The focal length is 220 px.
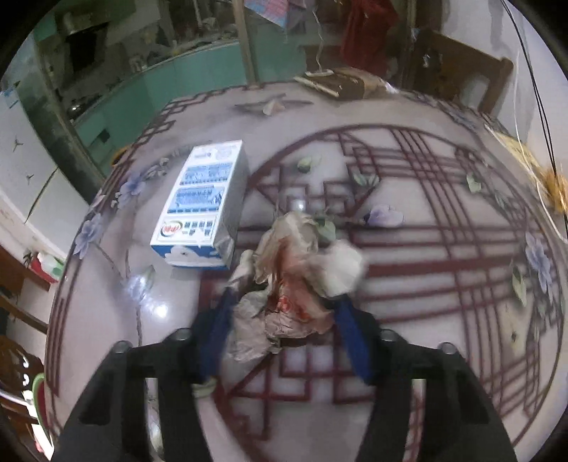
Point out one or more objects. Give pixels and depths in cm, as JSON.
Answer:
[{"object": "patterned table", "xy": [426, 249], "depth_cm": 14.9}]

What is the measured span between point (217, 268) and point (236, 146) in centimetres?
10.4

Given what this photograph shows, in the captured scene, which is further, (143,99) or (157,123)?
(143,99)

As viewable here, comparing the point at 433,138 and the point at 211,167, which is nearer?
the point at 211,167

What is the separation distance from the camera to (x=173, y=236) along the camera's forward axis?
13.1cm

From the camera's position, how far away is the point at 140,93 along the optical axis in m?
1.559

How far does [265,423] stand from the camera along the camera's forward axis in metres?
0.097

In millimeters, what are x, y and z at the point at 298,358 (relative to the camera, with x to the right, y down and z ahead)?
(8, 72, 120)

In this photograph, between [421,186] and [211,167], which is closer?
[211,167]

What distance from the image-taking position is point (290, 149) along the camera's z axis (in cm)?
22.7

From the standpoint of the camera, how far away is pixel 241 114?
0.962ft

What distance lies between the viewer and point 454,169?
7.82 inches

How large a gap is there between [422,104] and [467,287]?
377 millimetres

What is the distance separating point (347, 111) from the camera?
0.275 metres

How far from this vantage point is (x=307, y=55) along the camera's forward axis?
675 mm

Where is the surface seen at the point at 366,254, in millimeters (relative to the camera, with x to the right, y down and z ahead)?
(60, 11, 153)

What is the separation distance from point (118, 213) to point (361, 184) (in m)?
0.273

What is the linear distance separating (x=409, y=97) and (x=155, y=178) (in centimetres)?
47.3
